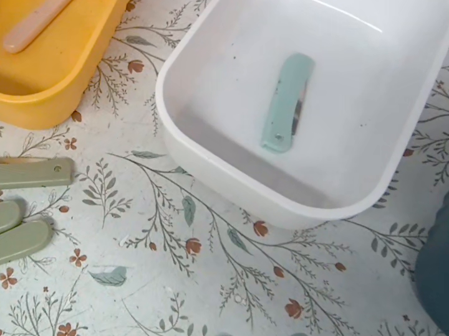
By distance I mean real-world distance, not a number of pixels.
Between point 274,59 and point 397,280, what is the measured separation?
195mm

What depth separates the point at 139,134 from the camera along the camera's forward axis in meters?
0.362

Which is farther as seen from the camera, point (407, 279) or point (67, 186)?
point (407, 279)

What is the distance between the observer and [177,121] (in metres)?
0.368

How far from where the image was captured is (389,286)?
1.160 feet

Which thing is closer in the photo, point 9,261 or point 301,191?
point 9,261

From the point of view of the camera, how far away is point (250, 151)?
374mm

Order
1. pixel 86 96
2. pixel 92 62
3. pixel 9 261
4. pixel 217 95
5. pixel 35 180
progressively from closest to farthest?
pixel 9 261, pixel 35 180, pixel 92 62, pixel 86 96, pixel 217 95

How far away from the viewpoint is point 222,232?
0.342 meters

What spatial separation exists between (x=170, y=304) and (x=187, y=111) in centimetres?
15.3

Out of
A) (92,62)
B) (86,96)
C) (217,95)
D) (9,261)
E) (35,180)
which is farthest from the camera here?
(217,95)

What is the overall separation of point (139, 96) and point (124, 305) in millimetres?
172

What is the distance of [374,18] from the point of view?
0.443 meters

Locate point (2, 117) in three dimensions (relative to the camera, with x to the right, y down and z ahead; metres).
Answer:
(-0.183, -0.039, 0.313)

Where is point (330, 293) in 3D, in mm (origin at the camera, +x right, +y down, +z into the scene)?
(68, 83, 341)

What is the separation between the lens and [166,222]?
13.20 inches

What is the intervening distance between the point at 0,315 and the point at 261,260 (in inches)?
7.75

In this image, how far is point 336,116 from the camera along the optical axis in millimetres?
405

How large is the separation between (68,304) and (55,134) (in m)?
0.136

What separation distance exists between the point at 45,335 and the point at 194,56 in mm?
238

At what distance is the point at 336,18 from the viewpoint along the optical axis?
1.475ft

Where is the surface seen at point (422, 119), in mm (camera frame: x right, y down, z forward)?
(157, -41, 423)

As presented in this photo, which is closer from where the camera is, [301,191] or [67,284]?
[67,284]
